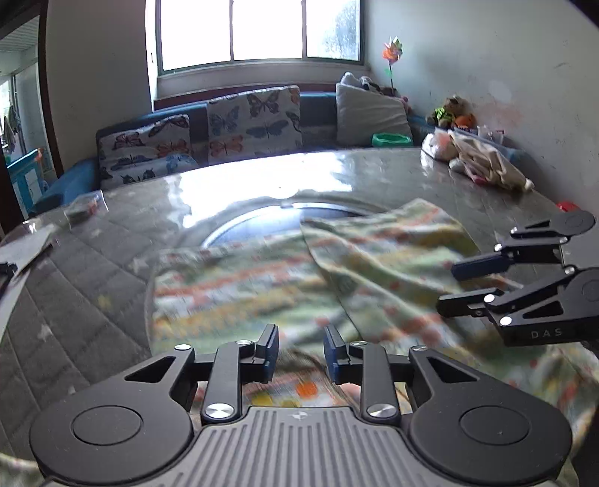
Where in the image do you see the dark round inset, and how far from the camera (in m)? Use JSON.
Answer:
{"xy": [262, 221], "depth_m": 0.328}

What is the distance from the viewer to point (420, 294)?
0.21 m

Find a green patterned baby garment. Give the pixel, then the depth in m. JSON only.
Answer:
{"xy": [285, 277], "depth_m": 0.245}

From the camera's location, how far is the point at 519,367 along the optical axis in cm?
15.4

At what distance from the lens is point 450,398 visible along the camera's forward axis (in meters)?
0.06

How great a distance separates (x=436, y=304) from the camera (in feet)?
0.66

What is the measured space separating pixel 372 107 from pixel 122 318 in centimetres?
208.0

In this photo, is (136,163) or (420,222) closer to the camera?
(420,222)

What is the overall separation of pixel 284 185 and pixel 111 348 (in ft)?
1.07

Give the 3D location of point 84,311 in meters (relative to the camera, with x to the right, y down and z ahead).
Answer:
(-0.206, 0.043, 0.204)

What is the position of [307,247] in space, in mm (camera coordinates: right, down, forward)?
(6, -18, 281)

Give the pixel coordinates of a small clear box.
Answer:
(84,210)

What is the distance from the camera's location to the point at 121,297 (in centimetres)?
22.1

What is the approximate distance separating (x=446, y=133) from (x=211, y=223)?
57.7 cm

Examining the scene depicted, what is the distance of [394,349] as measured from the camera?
0.17 m

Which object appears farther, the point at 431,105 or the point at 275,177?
the point at 431,105

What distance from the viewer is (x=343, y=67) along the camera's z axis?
7.540 feet

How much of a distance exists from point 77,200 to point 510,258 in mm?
619

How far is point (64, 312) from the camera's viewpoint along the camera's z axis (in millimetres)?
199
